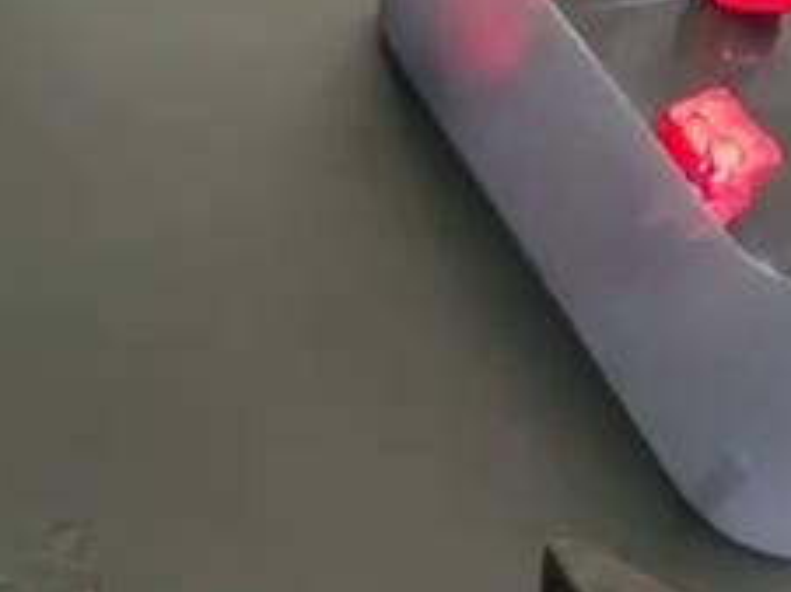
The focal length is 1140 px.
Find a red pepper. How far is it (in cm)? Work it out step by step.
Location: (722, 145)
Edge pixels: (687, 98), (754, 193)
Span in the image = √((754 - 687)² + (193 - 98)²) = 116 px
Actual span ≈ 2.6 cm
Depth = focal length · actual span / span in the image = 1140 · 2.6 / 116 = 25.6 cm
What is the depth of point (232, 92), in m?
0.281
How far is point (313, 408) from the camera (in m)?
0.236
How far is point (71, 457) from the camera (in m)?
0.224
